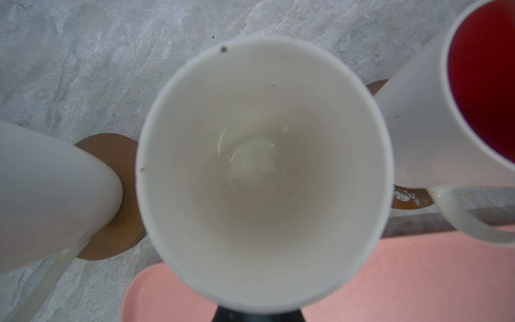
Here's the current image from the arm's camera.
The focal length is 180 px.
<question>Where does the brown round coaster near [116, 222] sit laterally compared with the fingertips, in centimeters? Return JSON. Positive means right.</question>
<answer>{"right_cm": -12.2}</answer>
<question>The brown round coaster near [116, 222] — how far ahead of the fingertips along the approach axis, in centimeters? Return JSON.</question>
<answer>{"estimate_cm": 5.9}</answer>
